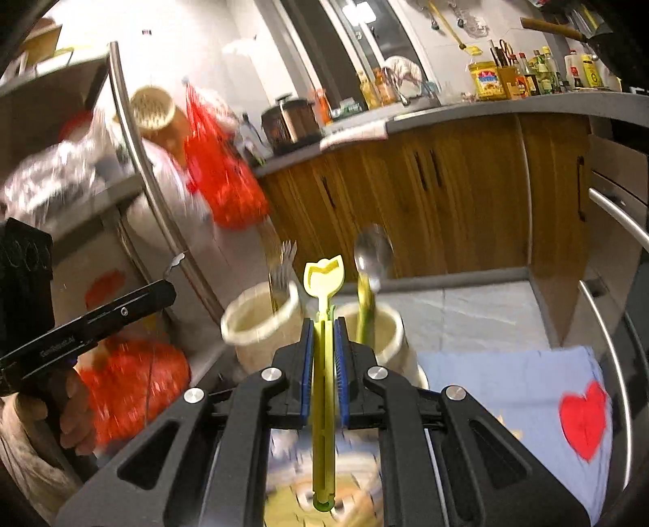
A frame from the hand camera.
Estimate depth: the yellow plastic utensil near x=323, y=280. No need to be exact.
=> 0.15 m
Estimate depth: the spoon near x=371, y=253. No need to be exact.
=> 0.21 m
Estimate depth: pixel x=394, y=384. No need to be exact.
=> 0.07 m
